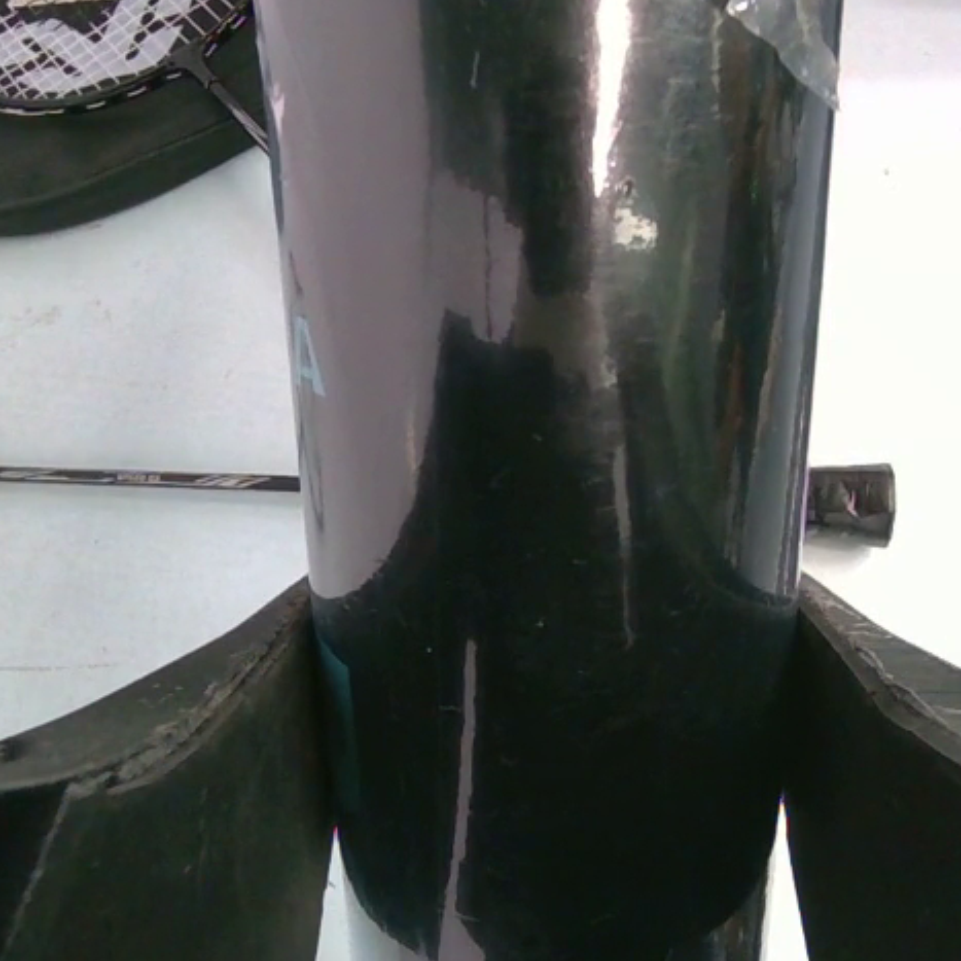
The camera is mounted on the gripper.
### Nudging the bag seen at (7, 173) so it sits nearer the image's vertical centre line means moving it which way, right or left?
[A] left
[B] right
[B] right

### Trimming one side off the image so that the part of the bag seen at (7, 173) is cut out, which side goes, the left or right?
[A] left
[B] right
[A] left

